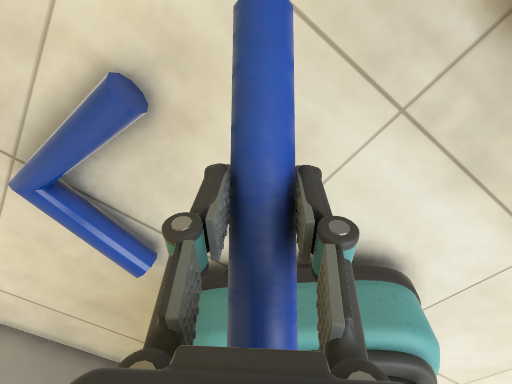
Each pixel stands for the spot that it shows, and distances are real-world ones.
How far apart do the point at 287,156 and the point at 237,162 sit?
24 mm

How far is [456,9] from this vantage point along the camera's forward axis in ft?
0.87

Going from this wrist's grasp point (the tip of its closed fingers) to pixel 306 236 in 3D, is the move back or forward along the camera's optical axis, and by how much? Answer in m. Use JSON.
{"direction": "back", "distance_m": 0.027}

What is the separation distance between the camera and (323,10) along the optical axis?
0.27 m

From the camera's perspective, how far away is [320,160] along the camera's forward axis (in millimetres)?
364

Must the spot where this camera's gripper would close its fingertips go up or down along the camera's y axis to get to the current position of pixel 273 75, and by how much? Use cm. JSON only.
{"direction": "up", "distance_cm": 6.0}

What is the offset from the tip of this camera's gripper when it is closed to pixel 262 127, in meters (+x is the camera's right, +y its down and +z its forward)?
(0.000, -0.034, -0.007)

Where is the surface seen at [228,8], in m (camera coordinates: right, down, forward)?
(-0.027, -0.180, 0.272)

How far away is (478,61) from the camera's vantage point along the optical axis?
28.9cm

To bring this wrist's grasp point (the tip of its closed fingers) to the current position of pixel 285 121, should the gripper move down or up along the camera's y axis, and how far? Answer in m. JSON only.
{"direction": "up", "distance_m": 0.038}

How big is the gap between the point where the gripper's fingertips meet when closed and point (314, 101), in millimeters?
223

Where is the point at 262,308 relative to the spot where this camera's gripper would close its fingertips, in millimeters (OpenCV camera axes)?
(0, 45, -18)

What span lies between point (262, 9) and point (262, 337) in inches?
6.01

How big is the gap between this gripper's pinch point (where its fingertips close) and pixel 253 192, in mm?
12

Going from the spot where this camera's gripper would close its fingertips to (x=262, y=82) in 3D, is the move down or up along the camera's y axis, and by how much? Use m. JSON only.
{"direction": "up", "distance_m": 0.056}

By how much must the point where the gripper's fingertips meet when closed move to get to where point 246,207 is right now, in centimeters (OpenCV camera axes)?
(-0.7, 0.3, -1.0)

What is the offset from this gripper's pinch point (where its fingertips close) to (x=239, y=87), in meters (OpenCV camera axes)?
(-0.011, -0.056, 0.001)

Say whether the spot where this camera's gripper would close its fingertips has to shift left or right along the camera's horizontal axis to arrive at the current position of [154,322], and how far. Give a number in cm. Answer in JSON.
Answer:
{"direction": "left", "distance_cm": 3.2}

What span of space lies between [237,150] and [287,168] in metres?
0.03

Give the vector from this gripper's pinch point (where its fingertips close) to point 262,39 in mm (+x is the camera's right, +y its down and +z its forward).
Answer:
(0, -78, -1)
